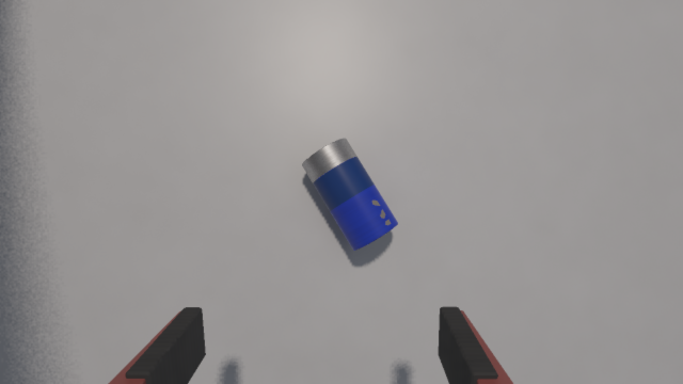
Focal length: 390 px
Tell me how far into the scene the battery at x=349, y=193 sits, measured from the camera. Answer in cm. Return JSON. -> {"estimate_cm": 18.1}
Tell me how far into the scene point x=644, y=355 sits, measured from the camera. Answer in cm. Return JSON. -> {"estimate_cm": 20.8}
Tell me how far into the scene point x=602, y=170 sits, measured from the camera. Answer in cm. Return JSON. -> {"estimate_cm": 21.7}
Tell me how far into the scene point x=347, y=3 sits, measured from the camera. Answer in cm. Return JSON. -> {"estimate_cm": 21.8}
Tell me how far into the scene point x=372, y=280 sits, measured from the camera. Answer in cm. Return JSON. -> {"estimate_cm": 20.4}
